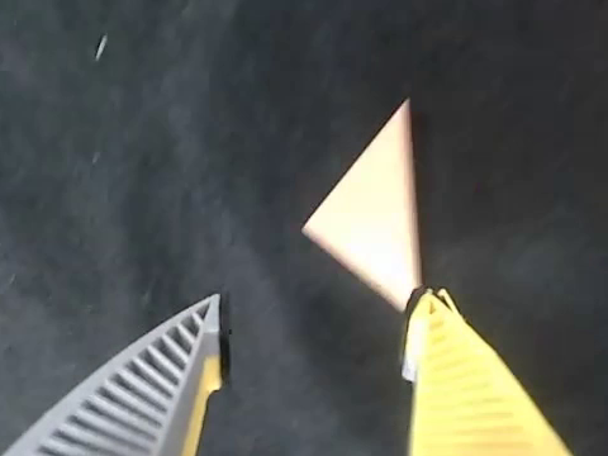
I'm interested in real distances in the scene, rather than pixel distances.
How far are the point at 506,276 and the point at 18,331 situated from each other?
13.0cm

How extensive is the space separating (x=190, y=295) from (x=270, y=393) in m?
0.04

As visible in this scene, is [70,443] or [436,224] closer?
[70,443]

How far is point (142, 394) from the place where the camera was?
3.74 inches

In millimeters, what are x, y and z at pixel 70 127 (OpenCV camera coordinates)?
(-58, -25, 139)

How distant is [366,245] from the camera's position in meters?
0.14

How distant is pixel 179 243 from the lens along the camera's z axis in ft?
0.48

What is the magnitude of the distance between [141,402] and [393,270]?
0.241 feet

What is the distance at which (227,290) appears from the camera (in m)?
0.15

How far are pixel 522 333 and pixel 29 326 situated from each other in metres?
0.13

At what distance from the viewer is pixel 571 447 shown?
15.9cm

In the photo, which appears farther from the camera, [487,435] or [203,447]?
[203,447]

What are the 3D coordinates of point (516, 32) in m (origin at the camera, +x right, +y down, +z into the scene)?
(0.045, -0.042, 0.128)

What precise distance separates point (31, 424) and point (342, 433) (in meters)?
0.09

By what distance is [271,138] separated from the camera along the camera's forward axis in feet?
0.45

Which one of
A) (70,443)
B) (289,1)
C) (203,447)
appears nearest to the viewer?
(70,443)

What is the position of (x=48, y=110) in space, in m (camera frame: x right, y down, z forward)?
(-0.063, -0.029, 0.138)

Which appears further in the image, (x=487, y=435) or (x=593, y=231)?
(x=593, y=231)

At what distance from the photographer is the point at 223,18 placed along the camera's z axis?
5.11 inches

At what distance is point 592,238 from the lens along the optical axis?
14.1cm

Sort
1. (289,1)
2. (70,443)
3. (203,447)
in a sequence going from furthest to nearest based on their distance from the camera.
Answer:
(203,447), (289,1), (70,443)

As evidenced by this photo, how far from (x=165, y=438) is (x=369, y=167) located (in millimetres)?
78

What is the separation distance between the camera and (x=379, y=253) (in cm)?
14.4
